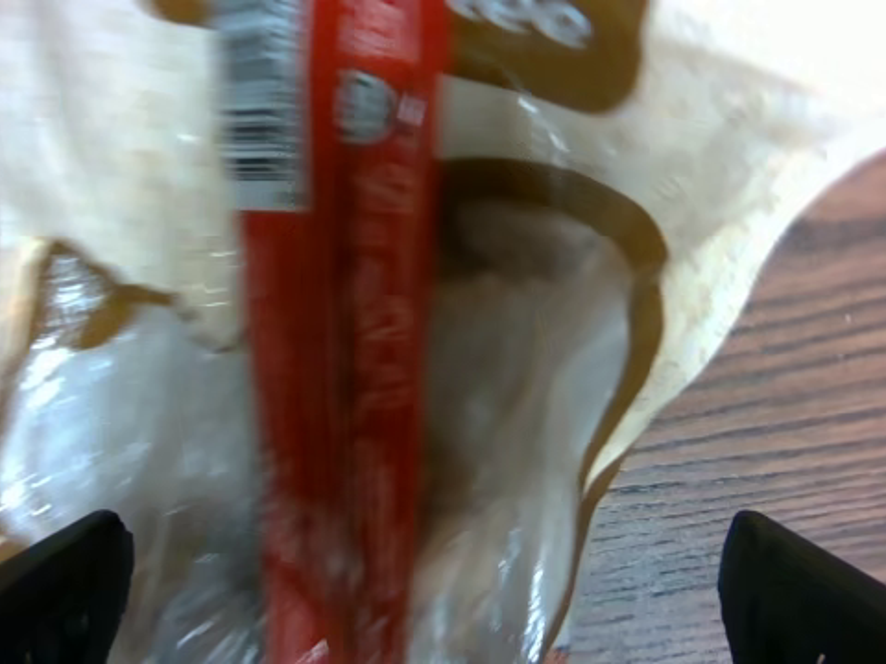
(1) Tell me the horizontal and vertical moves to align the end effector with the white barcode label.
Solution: 2.3 centimeters left, 5.9 centimeters up
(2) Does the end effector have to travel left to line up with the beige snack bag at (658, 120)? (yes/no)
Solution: no
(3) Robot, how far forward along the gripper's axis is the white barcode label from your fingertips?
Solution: 1.9 centimeters
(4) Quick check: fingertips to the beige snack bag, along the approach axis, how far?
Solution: 3.5 centimeters
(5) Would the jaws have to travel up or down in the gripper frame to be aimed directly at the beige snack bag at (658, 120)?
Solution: up
